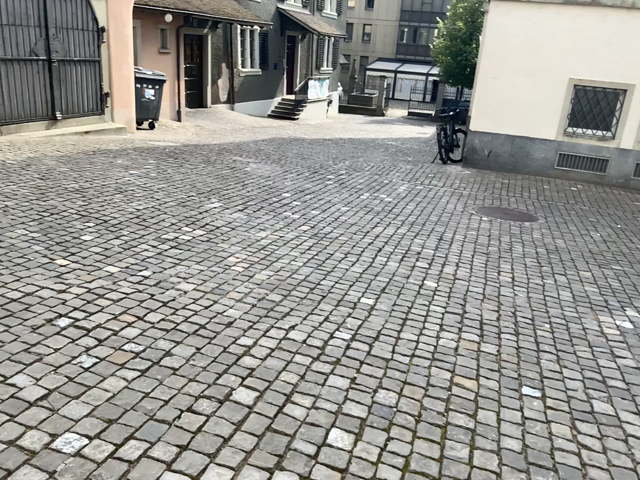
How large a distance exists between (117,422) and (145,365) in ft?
1.40

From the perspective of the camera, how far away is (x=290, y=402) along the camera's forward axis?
7.72ft

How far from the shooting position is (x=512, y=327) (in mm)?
3447

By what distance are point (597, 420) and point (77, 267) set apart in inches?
124

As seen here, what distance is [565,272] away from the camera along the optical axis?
4.73m

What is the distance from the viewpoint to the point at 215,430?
2119 mm

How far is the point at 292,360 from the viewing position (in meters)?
2.71

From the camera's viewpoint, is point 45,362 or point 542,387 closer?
point 45,362

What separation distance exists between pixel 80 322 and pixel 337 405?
143 cm

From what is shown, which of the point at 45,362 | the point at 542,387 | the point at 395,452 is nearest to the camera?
the point at 395,452

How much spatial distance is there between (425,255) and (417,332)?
5.44 feet

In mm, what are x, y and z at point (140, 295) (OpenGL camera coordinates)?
(-1060, -332, -3248)

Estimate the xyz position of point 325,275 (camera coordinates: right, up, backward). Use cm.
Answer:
(8, -26, -400)

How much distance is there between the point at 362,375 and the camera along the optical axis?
8.68 feet

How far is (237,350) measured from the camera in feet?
8.99

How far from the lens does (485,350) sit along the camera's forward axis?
10.1ft

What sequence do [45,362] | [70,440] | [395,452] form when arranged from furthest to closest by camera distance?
[45,362] → [395,452] → [70,440]

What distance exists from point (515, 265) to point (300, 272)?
6.72ft

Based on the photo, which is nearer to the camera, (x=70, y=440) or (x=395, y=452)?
(x=70, y=440)

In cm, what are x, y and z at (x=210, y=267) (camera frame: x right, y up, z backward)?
(-76, -20, -387)

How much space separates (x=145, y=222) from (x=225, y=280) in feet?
4.87

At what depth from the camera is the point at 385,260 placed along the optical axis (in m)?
4.50

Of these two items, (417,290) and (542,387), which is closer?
(542,387)
